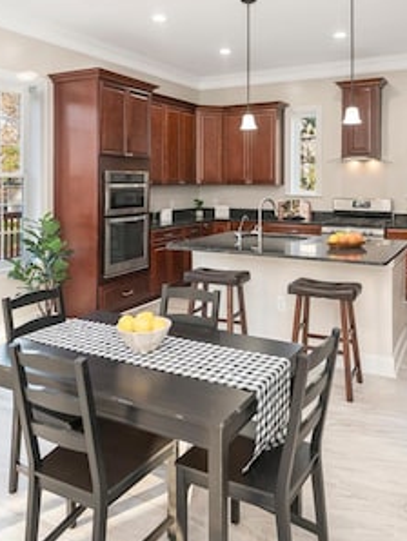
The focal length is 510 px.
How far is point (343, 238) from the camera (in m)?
3.96
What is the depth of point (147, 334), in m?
2.02
